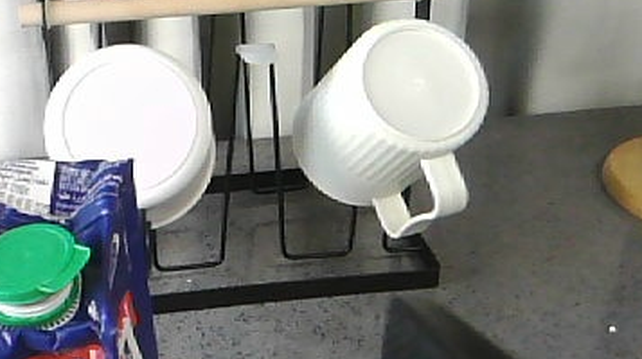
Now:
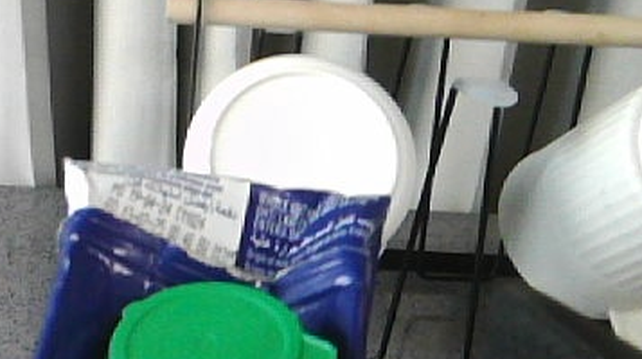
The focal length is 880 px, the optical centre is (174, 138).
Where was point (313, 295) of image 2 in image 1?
[90, 222]
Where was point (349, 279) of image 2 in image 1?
[107, 210]
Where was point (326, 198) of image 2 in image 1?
[100, 164]
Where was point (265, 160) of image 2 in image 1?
[103, 128]
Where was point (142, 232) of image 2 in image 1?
out of view
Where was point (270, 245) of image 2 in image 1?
[70, 197]
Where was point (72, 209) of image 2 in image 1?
out of view
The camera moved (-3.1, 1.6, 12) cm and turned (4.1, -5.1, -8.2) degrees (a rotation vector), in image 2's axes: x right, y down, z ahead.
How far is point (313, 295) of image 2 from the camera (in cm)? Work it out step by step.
Match in image 1: (90, 222)
Lens distortion: small
Without the rotation = (90, 222) rotated by (-4.1, 5.1, 8.2) degrees = (152, 278)
Parallax in x = 152 - 313 = -161 px
Pixels from centre = 152 - 174 = -22 px
Depth = (focal length * move right - pixels from centre * move ahead) / parallax = (880 * (-3.1) - (-22) * 12) / (-161) = (-2728 - (-264)) / (-161) = -2464 / (-161) = 15.3 cm
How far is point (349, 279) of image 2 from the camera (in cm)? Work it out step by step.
Match in image 1: (107, 210)
Lens distortion: small
Without the rotation = (107, 210) rotated by (-4.1, 5.1, 8.2) degrees = (171, 269)
Parallax in x = 171 - 349 = -178 px
Pixels from centre = 171 - 174 = -3 px
Depth = (focal length * move right - pixels from centre * move ahead) / parallax = (880 * (-3.1) - (-3) * 12) / (-178) = (-2728 - (-36)) / (-178) = -2692 / (-178) = 15.1 cm
